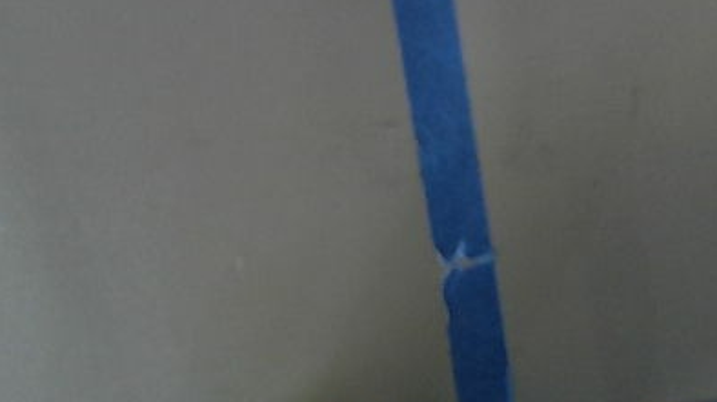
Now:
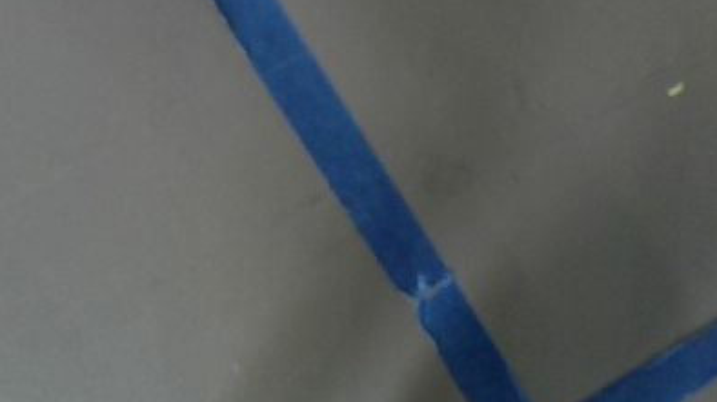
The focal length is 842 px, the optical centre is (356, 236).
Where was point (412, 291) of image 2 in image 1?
[448, 256]
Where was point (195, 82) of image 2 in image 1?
out of view
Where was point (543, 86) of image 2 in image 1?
[659, 102]
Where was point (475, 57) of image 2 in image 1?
[607, 45]
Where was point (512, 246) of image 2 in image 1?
[563, 250]
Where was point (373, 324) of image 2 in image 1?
[396, 274]
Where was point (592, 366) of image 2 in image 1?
[589, 399]
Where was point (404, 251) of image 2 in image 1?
[457, 212]
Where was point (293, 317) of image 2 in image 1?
[319, 234]
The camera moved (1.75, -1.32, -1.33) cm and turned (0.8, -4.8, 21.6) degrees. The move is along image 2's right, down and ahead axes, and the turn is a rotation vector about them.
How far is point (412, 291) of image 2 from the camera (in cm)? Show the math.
In image 1: (448, 256)
Lens distortion: small
Without the rotation = (448, 256) rotated by (-0.8, 4.8, -21.6) degrees = (522, 219)
Shift in x = 522 − 412 = 110 px
Pixels from centre = 522 − 356 = 166 px
Depth = (focal length × move right − pixels from centre × move ahead) / shift = (842 × 1.75 − 166 × (-1.33)) / 110 = (1473.5 − (-220.78)) / 110 = 1694.28 / 110 = 15.4 cm
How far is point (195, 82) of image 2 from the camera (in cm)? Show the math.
In image 1: out of view, so can't triangulate
Depth by eye ≈ 14.7 cm
